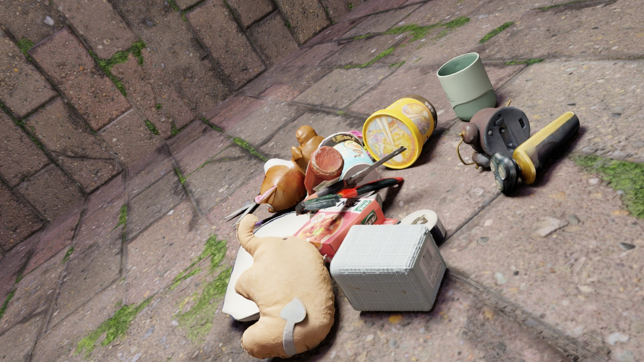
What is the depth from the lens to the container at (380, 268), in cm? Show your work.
Edge pixels: (329, 267), (446, 267)
Actual span parallel to the image plane ~ 14.9 cm
Apparent span = 446 - 329 = 117 px
Focal length ~ 460 px
Distance from the camera = focal length * actual span / apparent span = 460 * 14.9 / 117 = 58.6 cm
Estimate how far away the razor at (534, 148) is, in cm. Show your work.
Edge pixels: (493, 175), (580, 125)
Actual span parallel to the image plane ~ 14.2 cm
Apparent span = sqrt((580 - 493)**2 + (175 - 125)**2) = 100 px
Distance from the camera = focal length * actual span / apparent span = 460 * 14.2 / 100 = 65.3 cm
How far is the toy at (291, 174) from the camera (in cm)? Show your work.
Edge pixels: (302, 125), (275, 212)
Actual span parallel to the image plane ~ 19.3 cm
Apparent span = sqrt((302 - 275)**2 + (212 - 125)**2) = 91 px
Distance from the camera = focal length * actual span / apparent span = 460 * 19.3 / 91 = 97.6 cm
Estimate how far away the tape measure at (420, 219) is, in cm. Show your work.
Edge pixels: (402, 218), (443, 241)
Actual span parallel to the image plane ~ 6.7 cm
Apparent span = sqrt((443 - 402)**2 + (241 - 218)**2) = 47 px
Distance from the camera = focal length * actual span / apparent span = 460 * 6.7 / 47 = 65.6 cm
